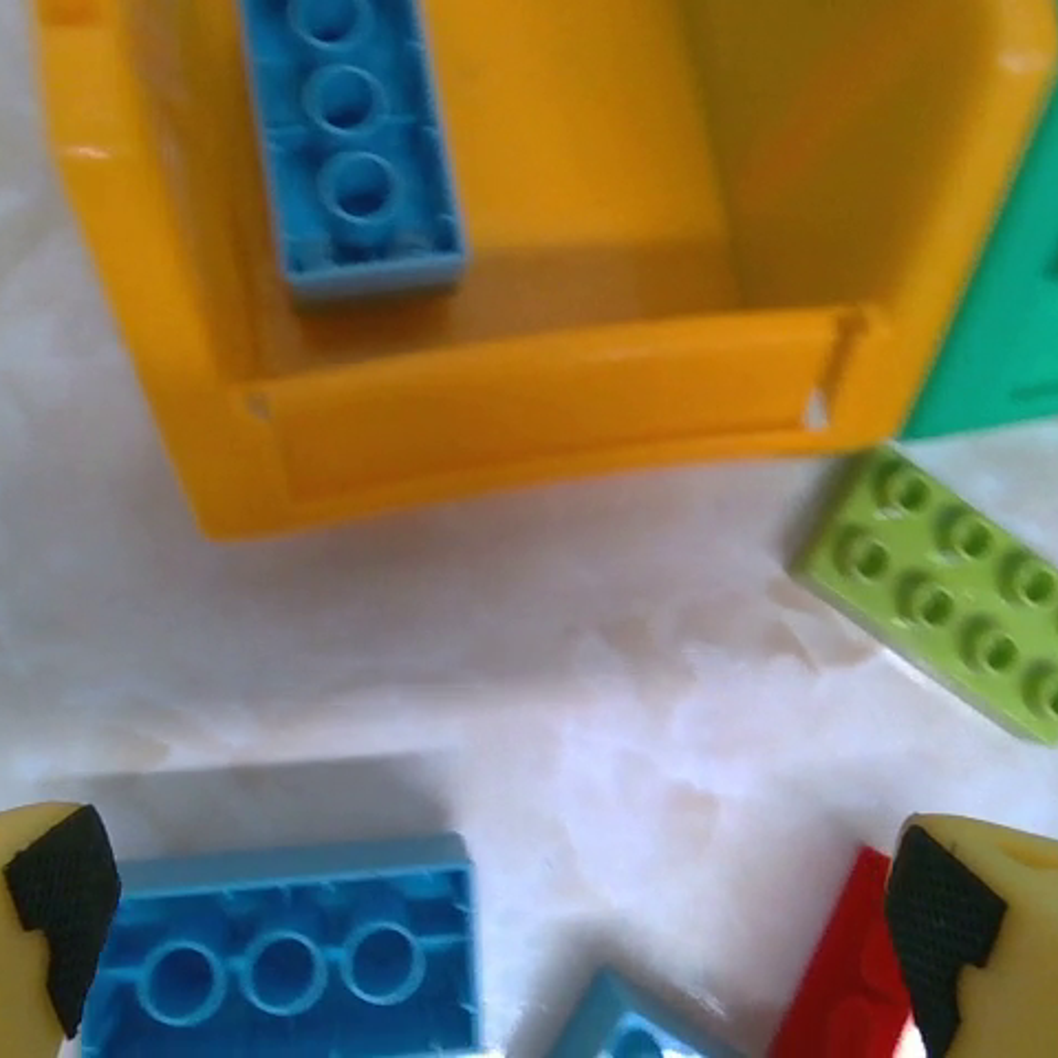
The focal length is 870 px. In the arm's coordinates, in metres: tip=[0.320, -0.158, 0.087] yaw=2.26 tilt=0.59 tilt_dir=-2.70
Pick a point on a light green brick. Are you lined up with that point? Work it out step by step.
Light green brick: pixel (964, 594)
Spot straight below the gripper: (433, 758)
Error right in the picture ≈ 0.105 m
Error up in the picture ≈ 0.033 m
Picture right, in the arm's axes = (cos(yaw), sin(yaw)) = (cos(2.26), sin(2.26)) = (-0.636, 0.772)
Picture up, in the arm's axes = (-sin(yaw), cos(yaw)) = (-0.772, -0.636)
Move = error right × picture right + error up × picture up = 0.105 × (-0.636, 0.772) + 0.033 × (-0.772, -0.636) = (-0.092, 0.060) m
New position = tip + move = (0.320, -0.158) + (-0.092, 0.060) = (0.228, -0.098) m
Distance to move = √((-0.092)² + 0.060²) = 0.110 m
Lined up (within 0.02 m)? 0.110 ≥ 0.02, so no
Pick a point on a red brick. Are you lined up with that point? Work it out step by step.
Red brick: pixel (840, 988)
Spot straight below the gripper: (433, 758)
Error right in the picture ≈ 0.077 m
Error up in the picture ≈ -0.043 m
Picture right, in the arm's axes = (cos(yaw), sin(yaw)) = (cos(2.26), sin(2.26)) = (-0.636, 0.772)
Picture up, in the arm's axes = (-sin(yaw), cos(yaw)) = (-0.772, -0.636)
Move = error right × picture right + error up × picture up = 0.077 × (-0.636, 0.772) + (-0.043) × (-0.772, -0.636) = (-0.016, 0.087) m
New position = tip + move = (0.320, -0.158) + (-0.016, 0.087) = (0.304, -0.071) m
Distance to move = √((-0.016)² + 0.087²) = 0.088 m
Lined up (within 0.02 m)? 0.088 ≥ 0.02, so no
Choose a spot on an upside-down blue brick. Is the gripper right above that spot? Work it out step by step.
Upside-down blue brick: pixel (283, 970)
Spot straight below the gripper: (433, 758)
Error right in the picture ≈ -0.027 m
Error up in the picture ≈ -0.032 m
Picture right, in the arm's axes = (cos(yaw), sin(yaw)) = (cos(2.26), sin(2.26)) = (-0.636, 0.772)
Picture up, in the arm's axes = (-sin(yaw), cos(yaw)) = (-0.772, -0.636)
Move = error right × picture right + error up × picture up = -0.027 × (-0.636, 0.772) + (-0.032) × (-0.772, -0.636) = (0.042, 0.000) m
New position = tip + move = (0.320, -0.158) + (0.042, 0.000) = (0.362, -0.158) m
Distance to move = √(0.042² + 0.000²) = 0.042 m
Lined up (within 0.02 m)? 0.042 ≥ 0.02, so no
